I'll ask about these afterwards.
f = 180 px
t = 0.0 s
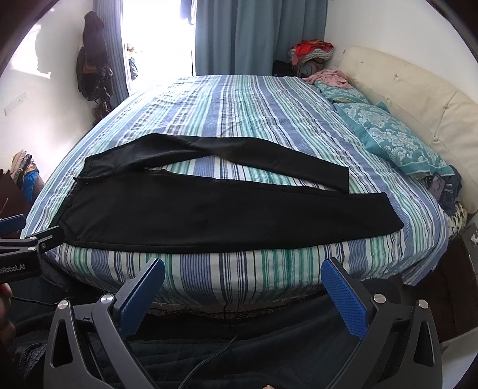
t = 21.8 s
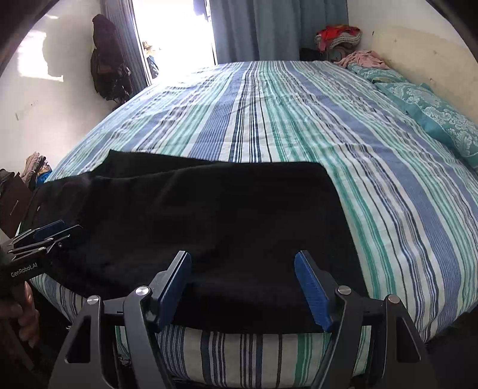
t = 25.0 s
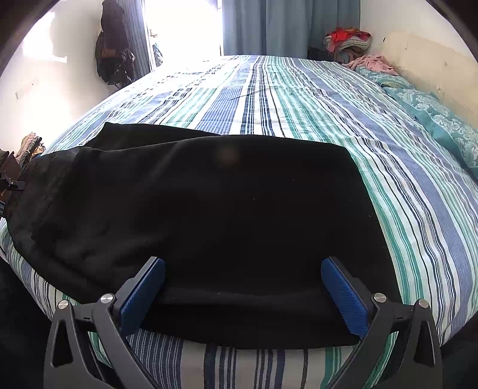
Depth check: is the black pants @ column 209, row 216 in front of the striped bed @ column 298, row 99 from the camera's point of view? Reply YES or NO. YES.
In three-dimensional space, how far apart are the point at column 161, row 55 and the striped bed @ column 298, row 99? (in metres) 3.087 metres.
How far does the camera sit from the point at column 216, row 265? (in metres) 0.111 metres.
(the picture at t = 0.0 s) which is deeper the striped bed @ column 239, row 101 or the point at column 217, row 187 The striped bed @ column 239, row 101.
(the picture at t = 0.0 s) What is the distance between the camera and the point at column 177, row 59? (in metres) 2.051 metres.
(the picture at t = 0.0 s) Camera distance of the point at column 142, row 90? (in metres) 1.135 metres.
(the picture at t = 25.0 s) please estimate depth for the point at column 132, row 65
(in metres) 1.468 metres.
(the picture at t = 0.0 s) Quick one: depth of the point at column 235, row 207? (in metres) 0.375 metres.
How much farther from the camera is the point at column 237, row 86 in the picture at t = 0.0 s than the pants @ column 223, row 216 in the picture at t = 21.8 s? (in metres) 0.933 metres.
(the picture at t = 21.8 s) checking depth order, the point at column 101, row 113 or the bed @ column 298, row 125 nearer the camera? The bed @ column 298, row 125.
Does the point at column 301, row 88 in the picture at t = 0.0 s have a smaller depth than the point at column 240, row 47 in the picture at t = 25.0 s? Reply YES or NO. YES.
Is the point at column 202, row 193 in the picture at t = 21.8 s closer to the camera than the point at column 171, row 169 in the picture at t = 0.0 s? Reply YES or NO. YES.
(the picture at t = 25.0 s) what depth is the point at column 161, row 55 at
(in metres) 2.037 metres.
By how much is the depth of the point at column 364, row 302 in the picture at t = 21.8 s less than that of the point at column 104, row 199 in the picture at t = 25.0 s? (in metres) 0.073 metres.
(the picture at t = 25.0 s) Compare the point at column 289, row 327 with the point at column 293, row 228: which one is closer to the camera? The point at column 289, row 327.
